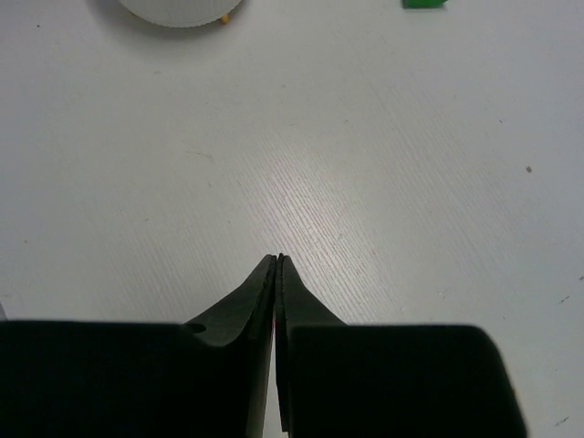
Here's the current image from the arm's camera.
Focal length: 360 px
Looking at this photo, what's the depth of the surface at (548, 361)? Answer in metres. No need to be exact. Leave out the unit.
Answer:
0.32
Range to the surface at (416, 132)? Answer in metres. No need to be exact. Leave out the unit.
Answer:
0.35
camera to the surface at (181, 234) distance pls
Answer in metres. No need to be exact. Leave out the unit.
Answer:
0.31
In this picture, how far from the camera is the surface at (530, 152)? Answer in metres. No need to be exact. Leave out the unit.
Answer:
0.35
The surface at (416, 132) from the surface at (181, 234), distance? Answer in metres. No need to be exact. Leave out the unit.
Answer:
0.24
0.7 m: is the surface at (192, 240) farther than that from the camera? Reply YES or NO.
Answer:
NO
